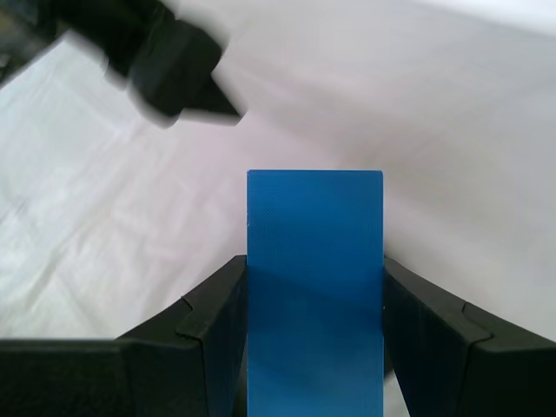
Looking through the camera, the point at column 22, row 248 is about 41.0 cm away.
Between the point at column 473, row 95 and the point at column 280, row 96, the object deeper in the scene is the point at column 280, row 96.
The distance from the camera to the point at column 271, row 246 comes out to 9.9 cm.
From where the picture was taken, the point at column 453, row 364 is about 6.3 cm away.
The point at column 529, row 246 sits 27.1 cm from the camera.
The point at column 534, row 241 is at a depth of 27.2 cm.
